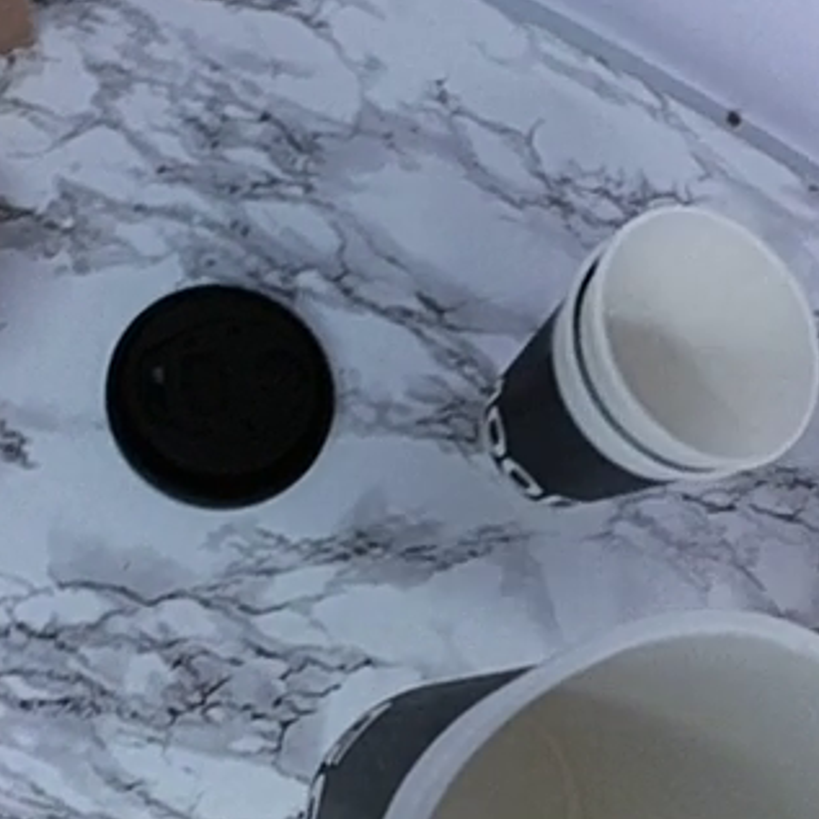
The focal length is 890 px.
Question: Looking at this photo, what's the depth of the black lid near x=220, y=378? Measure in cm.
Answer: 33.1

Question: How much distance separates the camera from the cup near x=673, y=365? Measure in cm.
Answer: 26.4

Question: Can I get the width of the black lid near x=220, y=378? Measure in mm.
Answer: 86

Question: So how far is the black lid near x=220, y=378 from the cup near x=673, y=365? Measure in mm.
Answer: 164

